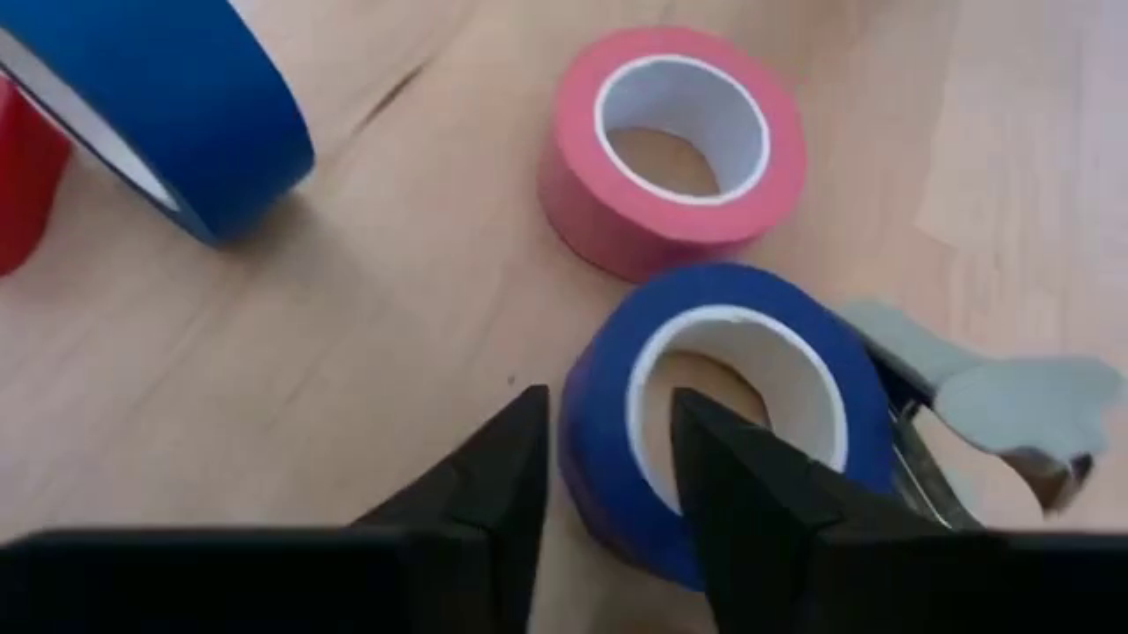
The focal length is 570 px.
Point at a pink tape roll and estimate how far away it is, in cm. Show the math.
Location: (667, 80)
Edges: (540, 180), (795, 110)
Apparent size = sqrt((795 - 540)^2 + (180 - 110)^2) = 264 px
Physical size: about 6.4 cm
Distance = focal length * physical size / apparent size = 570 * 6.4 / 264 = 13.8 cm
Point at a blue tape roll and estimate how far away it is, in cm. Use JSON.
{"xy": [150, 73], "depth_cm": 7.9}
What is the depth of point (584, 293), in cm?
13.6
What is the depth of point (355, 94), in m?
0.146
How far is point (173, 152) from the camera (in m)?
0.086
